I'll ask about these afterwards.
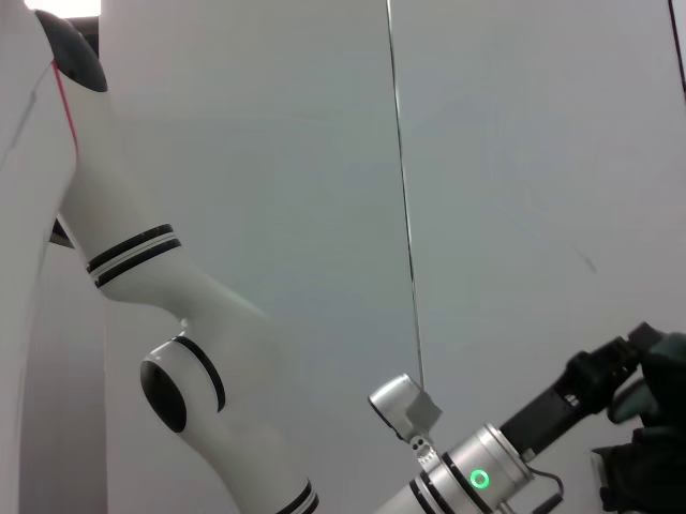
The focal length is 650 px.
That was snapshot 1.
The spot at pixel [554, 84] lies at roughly 35.5 inches from the camera.
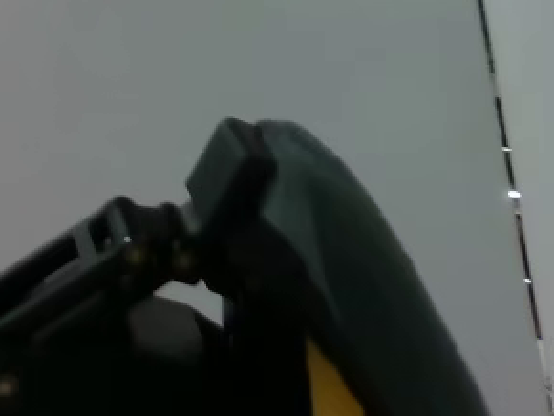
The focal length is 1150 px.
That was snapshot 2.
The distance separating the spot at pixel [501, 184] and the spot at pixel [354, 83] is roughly 5.3 inches.
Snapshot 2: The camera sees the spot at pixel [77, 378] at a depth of 8.8 inches.
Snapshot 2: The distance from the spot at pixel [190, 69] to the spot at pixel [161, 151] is 2.6 inches.
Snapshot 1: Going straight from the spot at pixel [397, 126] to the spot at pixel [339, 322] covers 11.2 inches.
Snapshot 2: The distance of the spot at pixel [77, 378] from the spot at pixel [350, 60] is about 25.9 inches.
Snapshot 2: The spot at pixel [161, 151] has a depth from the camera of 32.5 inches.
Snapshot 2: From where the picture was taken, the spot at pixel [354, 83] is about 33.7 inches away.
